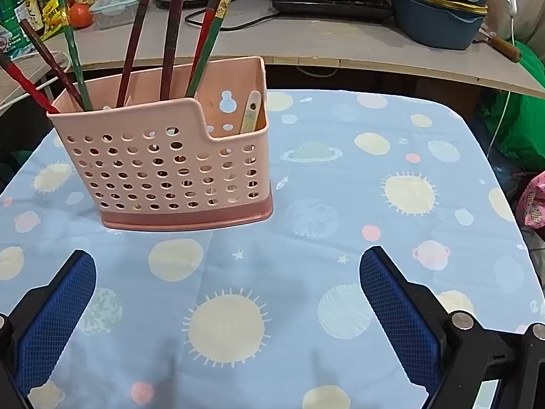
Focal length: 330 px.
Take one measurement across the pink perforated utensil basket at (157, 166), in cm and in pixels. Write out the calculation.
Real size ≈ 16.0 cm
Edges: (153, 69), (173, 230)
Apparent size = √((173 - 153)² + (230 - 69)²) = 162 px
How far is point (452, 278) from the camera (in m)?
0.239
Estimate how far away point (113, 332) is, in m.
0.246
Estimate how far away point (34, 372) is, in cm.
5.9
